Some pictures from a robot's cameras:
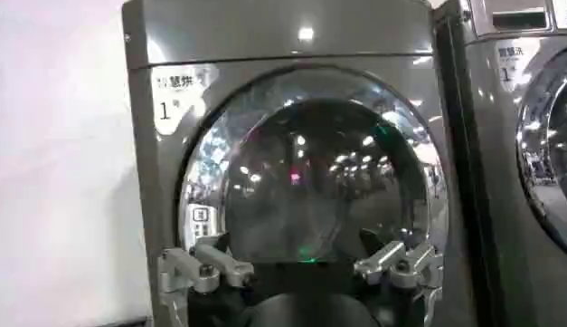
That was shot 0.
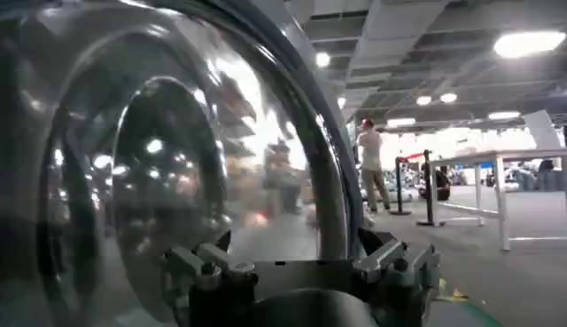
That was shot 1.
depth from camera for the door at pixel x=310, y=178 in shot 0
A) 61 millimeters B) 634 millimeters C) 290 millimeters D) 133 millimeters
B)
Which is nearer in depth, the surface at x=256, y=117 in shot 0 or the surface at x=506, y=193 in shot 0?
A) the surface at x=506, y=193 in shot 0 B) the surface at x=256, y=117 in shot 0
B)
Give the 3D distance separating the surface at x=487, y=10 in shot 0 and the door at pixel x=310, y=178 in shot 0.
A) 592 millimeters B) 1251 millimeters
A)
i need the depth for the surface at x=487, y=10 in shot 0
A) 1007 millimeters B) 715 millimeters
B)
